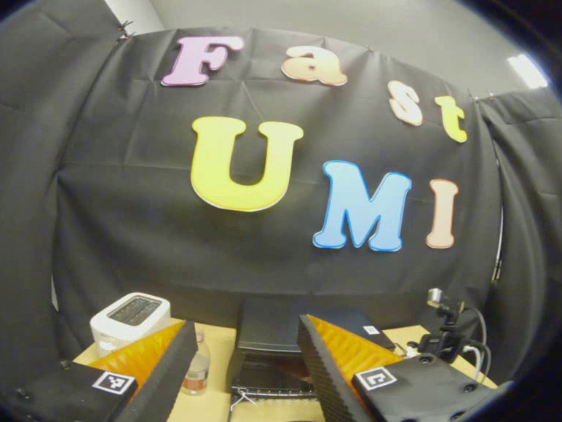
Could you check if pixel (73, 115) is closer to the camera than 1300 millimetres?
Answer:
Yes.
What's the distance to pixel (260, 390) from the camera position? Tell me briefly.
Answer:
I'd say 382 millimetres.
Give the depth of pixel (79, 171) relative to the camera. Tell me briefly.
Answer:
Roughly 585 millimetres from the viewpoint.
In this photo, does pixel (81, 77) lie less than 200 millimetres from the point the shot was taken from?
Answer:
No.
